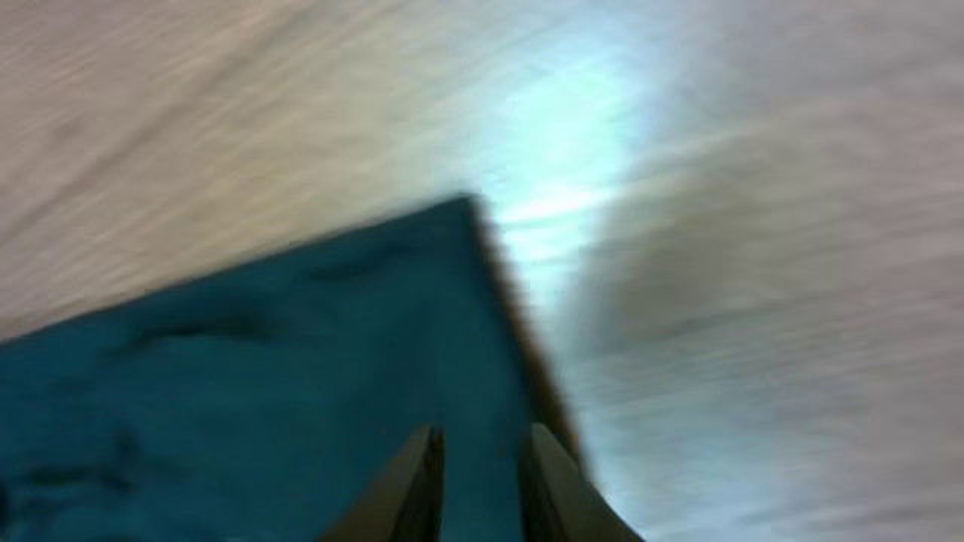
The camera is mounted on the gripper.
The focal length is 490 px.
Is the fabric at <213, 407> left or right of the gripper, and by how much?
15.2 cm left, roughly.
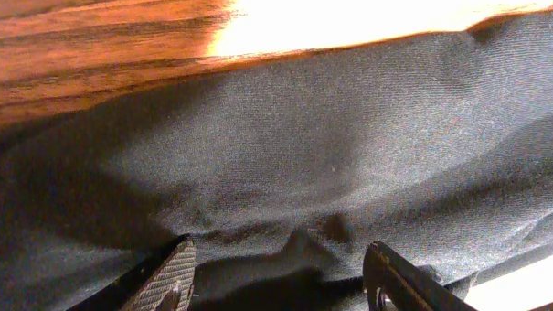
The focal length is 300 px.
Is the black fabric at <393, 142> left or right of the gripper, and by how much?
4.0 cm right, roughly.
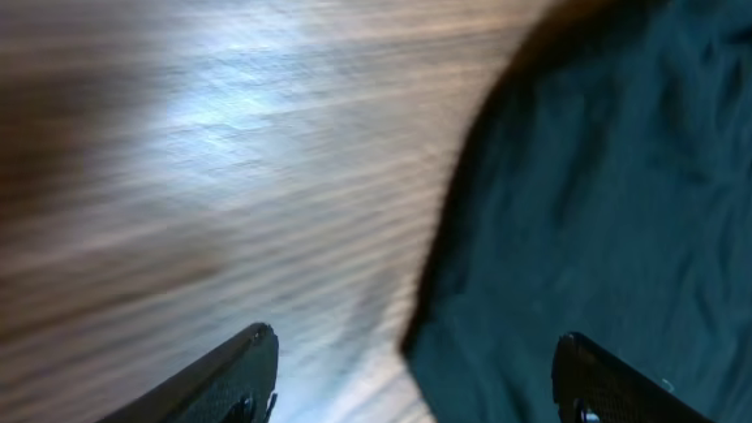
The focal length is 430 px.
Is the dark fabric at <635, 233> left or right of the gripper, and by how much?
11.3 cm right, roughly.
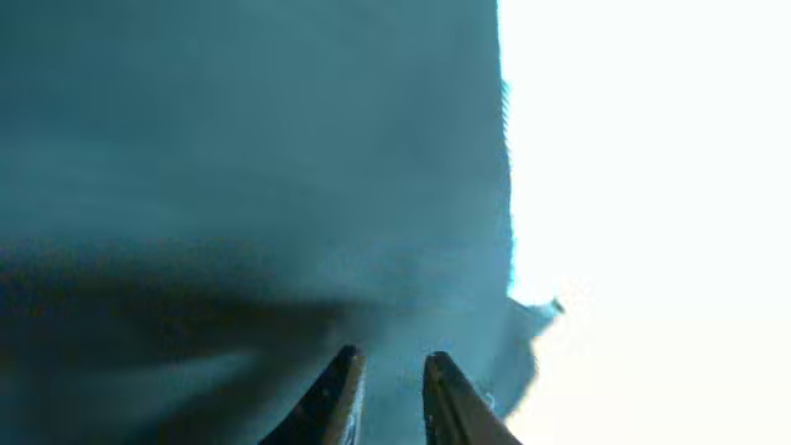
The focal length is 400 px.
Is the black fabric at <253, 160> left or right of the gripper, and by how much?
2.7 cm left, roughly.
